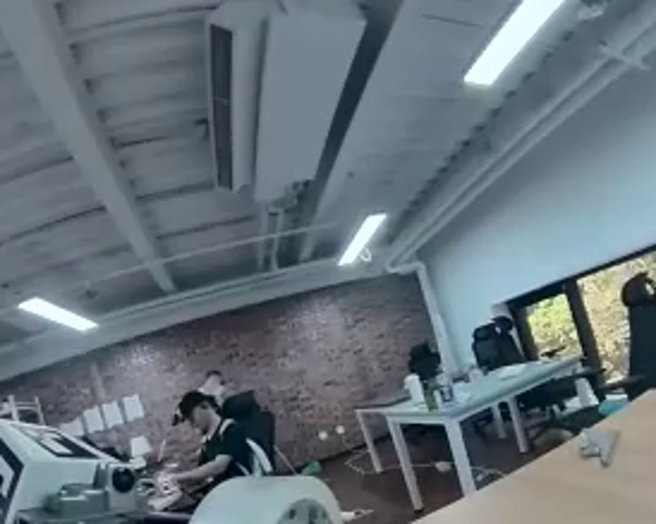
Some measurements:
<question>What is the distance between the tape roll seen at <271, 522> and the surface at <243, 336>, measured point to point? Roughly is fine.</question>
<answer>4.4 meters</answer>
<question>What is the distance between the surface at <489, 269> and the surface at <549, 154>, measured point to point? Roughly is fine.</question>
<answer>1.5 meters</answer>
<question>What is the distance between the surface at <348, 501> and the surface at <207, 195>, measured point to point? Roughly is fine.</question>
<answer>2.9 meters</answer>
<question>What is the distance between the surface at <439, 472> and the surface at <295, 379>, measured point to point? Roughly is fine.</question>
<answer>2.3 meters</answer>
